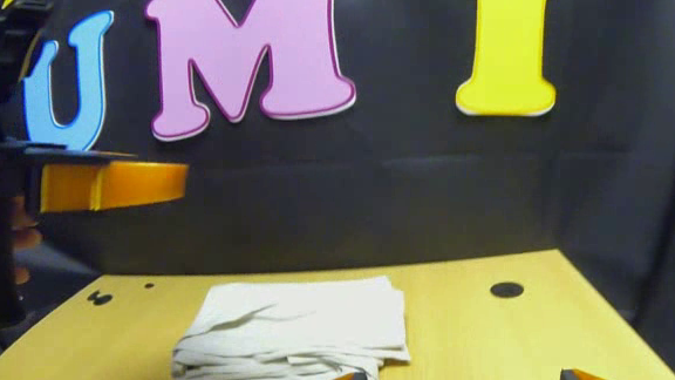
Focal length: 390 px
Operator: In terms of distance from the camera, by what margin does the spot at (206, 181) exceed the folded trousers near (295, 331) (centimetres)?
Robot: 19.2
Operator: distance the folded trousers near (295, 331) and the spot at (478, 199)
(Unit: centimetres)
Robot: 36.8
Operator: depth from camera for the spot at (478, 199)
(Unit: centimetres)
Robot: 58.1
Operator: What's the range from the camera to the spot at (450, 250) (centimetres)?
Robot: 62.6
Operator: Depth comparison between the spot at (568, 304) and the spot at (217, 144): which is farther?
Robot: spot at (217, 144)
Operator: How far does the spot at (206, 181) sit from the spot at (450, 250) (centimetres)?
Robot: 46.1
